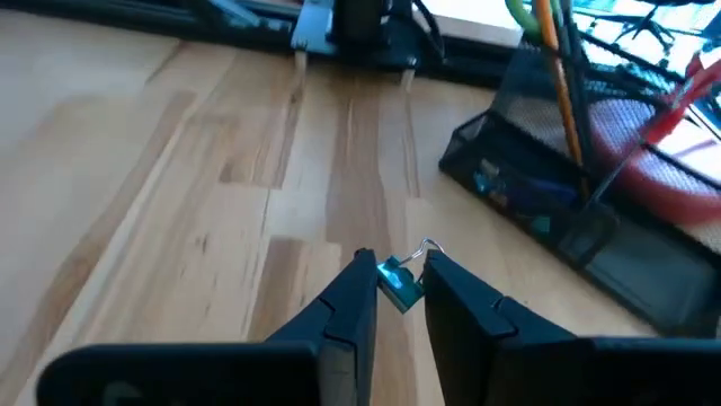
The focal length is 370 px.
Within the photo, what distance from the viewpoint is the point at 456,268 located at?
9.2 cm

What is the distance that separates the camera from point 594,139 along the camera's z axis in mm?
260

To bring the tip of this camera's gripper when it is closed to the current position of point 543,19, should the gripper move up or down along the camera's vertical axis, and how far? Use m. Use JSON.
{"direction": "up", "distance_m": 0.138}

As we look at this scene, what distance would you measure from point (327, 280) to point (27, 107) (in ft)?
0.831

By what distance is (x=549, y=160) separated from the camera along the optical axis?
0.902 feet

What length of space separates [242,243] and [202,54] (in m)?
0.221

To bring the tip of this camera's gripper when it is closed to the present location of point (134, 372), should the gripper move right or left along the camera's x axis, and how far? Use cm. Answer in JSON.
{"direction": "left", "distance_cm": 3.3}

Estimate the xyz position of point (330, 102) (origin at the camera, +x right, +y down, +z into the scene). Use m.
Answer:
(-0.034, -0.092, 0.328)

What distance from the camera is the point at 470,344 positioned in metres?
0.069

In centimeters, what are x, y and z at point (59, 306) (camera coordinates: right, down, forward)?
(-15.3, 5.0, 17.9)

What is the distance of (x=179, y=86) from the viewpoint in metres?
0.307

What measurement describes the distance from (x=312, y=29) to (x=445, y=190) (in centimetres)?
21.3

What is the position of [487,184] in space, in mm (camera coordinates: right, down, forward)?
(89, -15, 276)

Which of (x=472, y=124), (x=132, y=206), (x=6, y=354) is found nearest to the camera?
(x=6, y=354)

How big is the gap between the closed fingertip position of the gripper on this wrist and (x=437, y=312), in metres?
0.024

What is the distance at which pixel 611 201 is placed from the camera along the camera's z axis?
0.294 m

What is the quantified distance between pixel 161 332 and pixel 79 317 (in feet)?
0.131

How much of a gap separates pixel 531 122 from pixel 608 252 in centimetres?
10.8

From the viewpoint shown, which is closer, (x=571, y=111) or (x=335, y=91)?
(x=571, y=111)

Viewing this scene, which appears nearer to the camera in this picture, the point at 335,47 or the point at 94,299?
the point at 94,299

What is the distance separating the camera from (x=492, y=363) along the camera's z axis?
61 mm

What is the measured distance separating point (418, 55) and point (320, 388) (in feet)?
1.208

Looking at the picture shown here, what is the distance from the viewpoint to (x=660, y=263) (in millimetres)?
260

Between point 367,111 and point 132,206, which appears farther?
point 367,111

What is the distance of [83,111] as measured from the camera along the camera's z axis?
0.883 ft

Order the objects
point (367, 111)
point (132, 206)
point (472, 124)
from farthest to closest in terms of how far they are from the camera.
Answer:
point (367, 111) → point (472, 124) → point (132, 206)

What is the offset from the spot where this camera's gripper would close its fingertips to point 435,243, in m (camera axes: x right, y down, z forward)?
(0.034, 0.007, 0.135)
